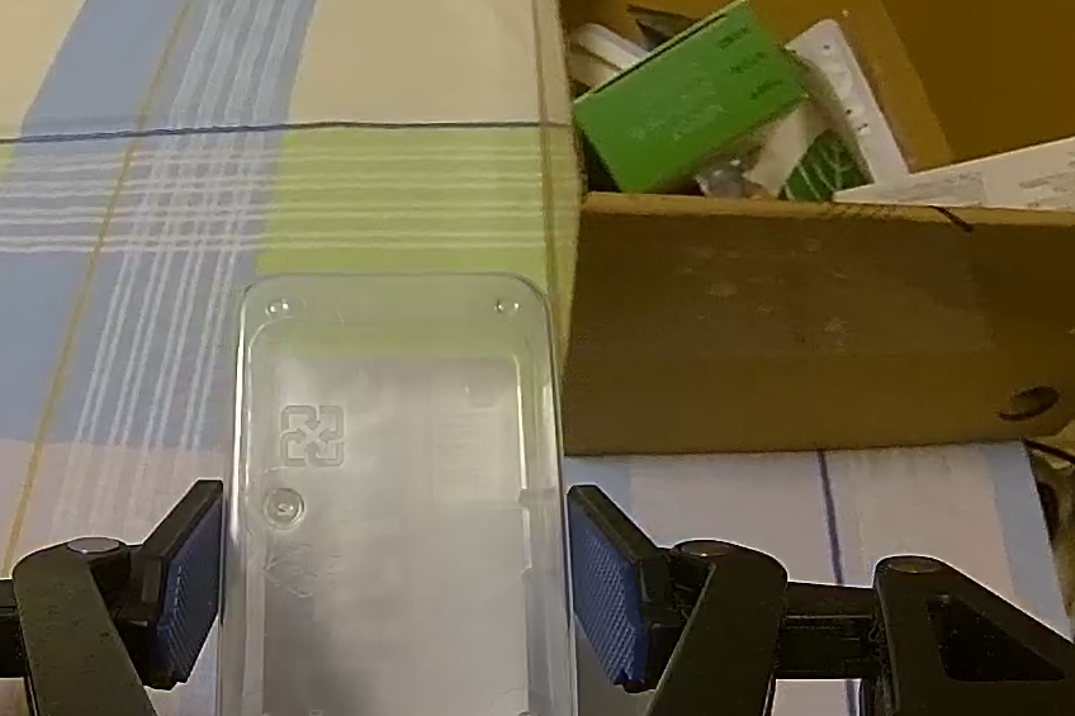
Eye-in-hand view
Does the green box located at (714, 85) measure more than 2 centimetres in width? (yes/no)
=> Yes
Does the green box located at (714, 85) have to shift right or left so it's in the horizontal middle of the photo?
=> Left
